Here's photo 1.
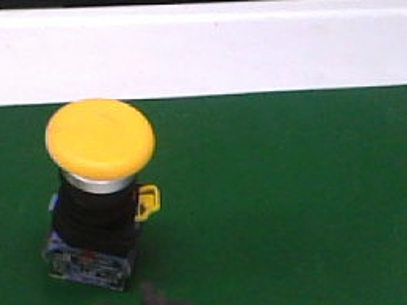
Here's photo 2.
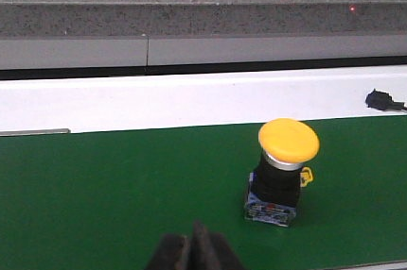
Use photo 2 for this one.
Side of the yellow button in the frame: right.
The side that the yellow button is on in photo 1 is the left.
